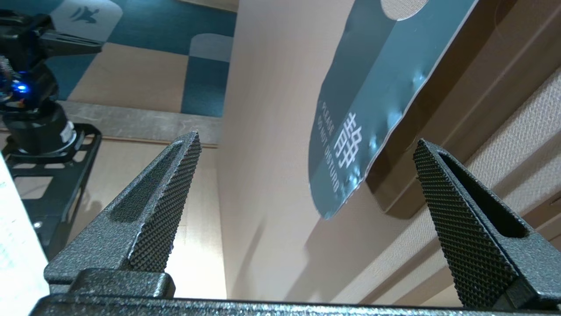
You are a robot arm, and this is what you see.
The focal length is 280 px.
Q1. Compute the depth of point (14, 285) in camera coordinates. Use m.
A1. 0.336 meters

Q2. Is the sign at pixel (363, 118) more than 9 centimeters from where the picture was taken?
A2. yes

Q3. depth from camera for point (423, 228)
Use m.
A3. 0.171 meters

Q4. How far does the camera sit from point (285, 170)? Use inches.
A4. 16.5 inches

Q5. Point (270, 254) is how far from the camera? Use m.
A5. 0.484 meters

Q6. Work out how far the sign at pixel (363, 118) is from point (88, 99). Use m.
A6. 1.649 meters

